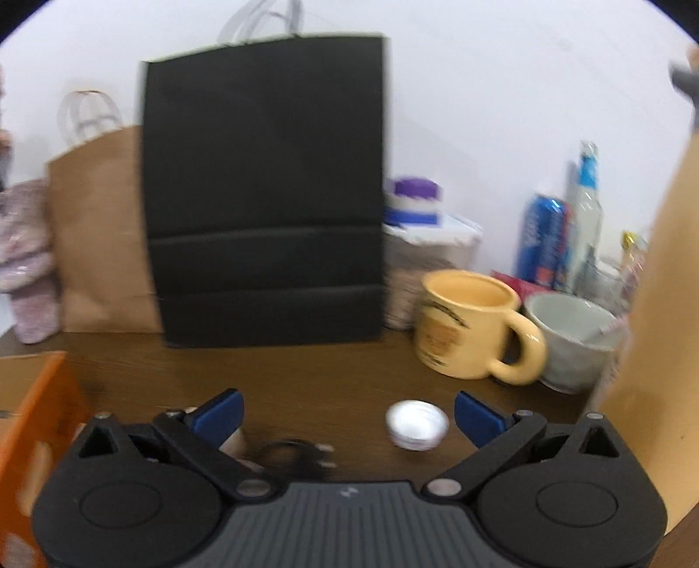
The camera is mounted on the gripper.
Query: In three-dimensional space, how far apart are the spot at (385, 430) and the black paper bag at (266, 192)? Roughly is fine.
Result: about 24 centimeters
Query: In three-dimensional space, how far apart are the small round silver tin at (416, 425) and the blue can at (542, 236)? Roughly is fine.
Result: about 35 centimeters
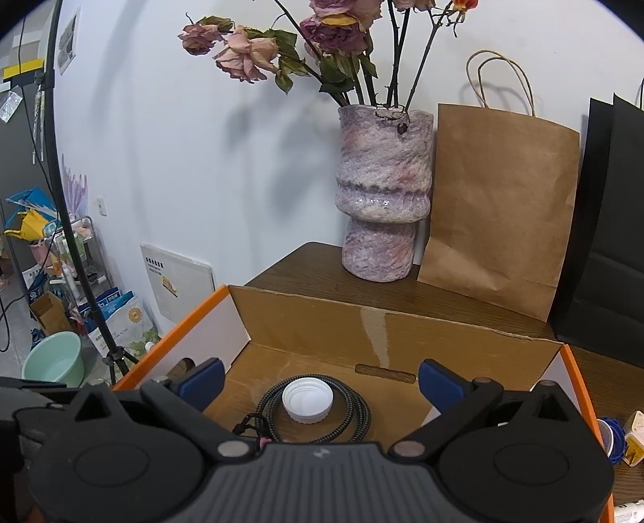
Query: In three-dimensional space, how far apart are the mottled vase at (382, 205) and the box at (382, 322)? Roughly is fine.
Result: about 17 centimeters
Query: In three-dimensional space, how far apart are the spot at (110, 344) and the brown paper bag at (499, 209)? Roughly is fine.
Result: about 86 centimeters
